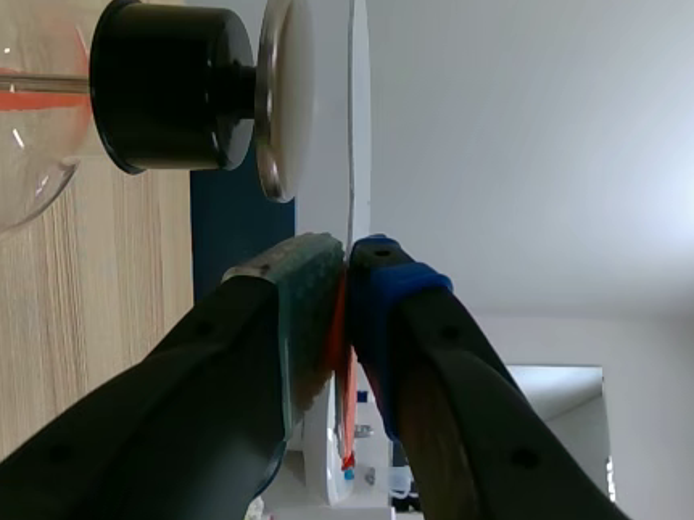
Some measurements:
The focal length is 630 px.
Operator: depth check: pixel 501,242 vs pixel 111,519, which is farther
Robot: Pixel 501,242
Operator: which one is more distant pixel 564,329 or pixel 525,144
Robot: Pixel 564,329
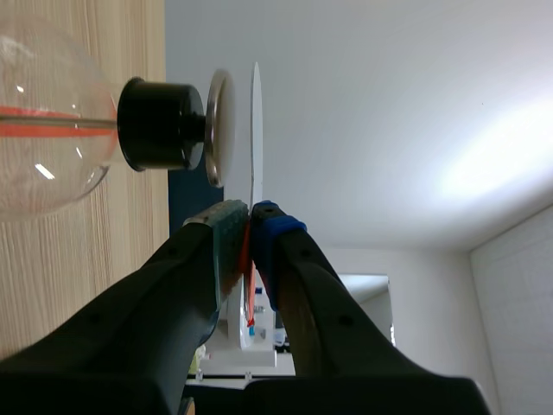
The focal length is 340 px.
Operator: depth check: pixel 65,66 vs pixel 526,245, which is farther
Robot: Pixel 526,245
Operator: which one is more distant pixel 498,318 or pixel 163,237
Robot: Pixel 498,318
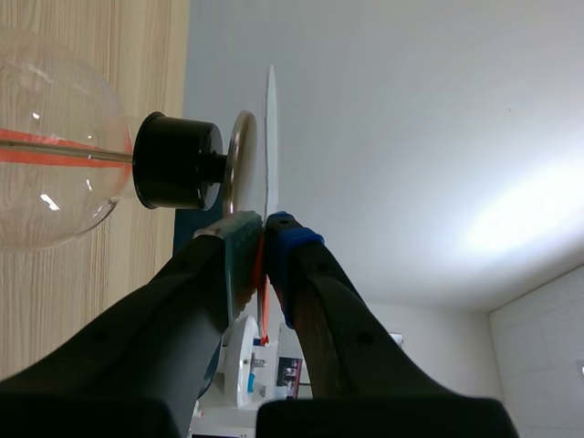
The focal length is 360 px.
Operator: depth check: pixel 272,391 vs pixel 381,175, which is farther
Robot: Pixel 272,391
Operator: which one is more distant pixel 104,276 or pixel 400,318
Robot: Pixel 400,318
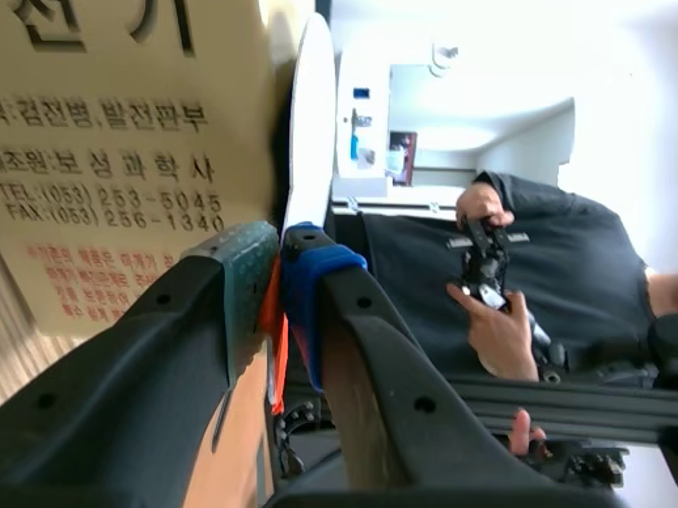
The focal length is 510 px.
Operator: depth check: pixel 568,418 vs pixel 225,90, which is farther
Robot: Pixel 568,418
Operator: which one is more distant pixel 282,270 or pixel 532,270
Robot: Pixel 532,270
